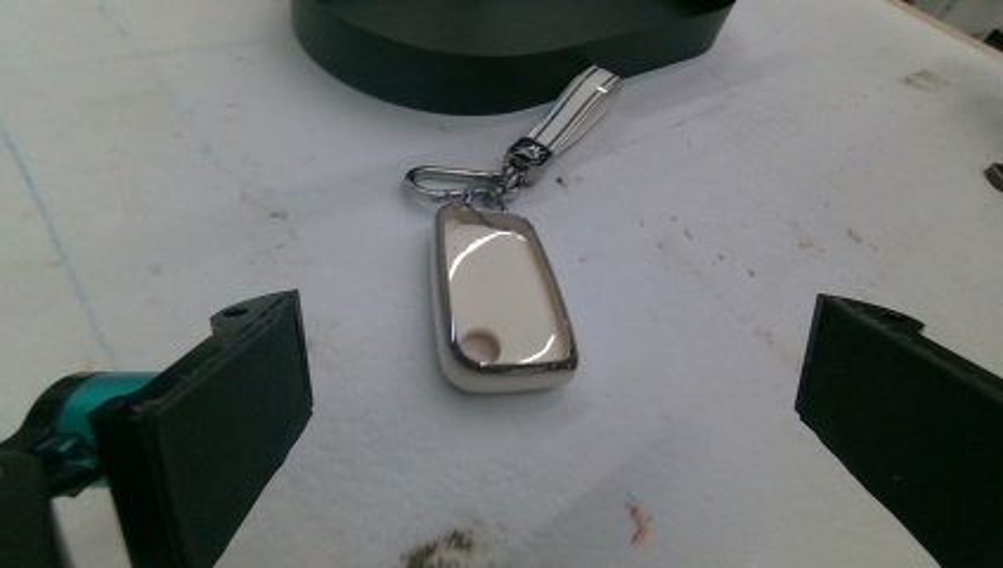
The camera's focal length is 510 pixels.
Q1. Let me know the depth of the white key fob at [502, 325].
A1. About 15.6 cm.

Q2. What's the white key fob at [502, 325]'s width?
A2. My estimate is 4.1 cm.

